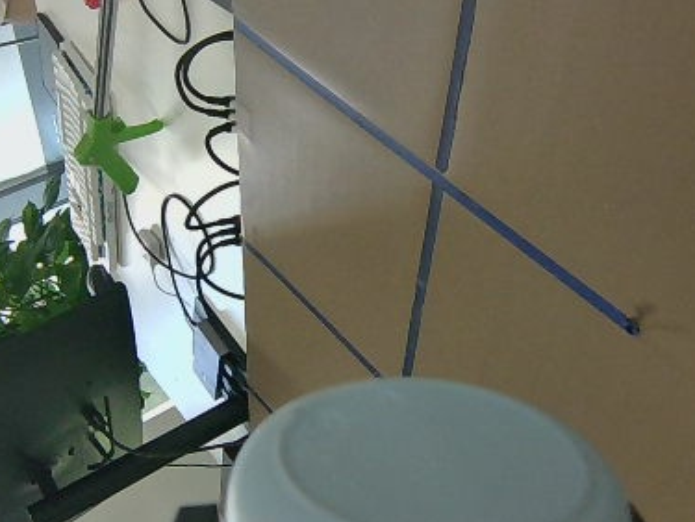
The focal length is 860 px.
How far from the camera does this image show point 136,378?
1134 mm

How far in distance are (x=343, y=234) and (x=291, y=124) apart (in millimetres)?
96

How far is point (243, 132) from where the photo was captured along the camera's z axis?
0.743 m

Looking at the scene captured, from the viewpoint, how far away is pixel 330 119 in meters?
0.622

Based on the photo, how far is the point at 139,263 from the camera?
136.6 centimetres

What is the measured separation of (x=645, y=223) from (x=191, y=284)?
0.876m

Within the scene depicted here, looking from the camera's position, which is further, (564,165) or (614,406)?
(614,406)

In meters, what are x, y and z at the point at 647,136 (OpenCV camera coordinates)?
(0.143, -0.060, 0.406)

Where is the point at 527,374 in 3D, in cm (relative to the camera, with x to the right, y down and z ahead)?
(11.8, 7.5, 56.9)

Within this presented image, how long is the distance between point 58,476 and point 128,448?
96 mm

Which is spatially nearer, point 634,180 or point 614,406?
point 634,180

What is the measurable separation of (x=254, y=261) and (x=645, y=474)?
44.7 centimetres

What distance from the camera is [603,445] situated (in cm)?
53.7

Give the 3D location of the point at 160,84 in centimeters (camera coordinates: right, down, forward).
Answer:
(-22.6, -21.4, 102.6)

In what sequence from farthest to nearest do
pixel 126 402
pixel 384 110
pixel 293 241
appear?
1. pixel 126 402
2. pixel 293 241
3. pixel 384 110

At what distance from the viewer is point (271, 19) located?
0.627 metres

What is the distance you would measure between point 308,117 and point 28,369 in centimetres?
54.5

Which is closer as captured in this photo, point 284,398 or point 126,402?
point 284,398

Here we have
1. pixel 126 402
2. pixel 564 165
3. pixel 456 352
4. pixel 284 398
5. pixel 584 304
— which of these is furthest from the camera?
pixel 126 402

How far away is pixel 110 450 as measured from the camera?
1186 millimetres

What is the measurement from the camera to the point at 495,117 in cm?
48.4

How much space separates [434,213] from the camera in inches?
22.55

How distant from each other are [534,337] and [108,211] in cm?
97.0
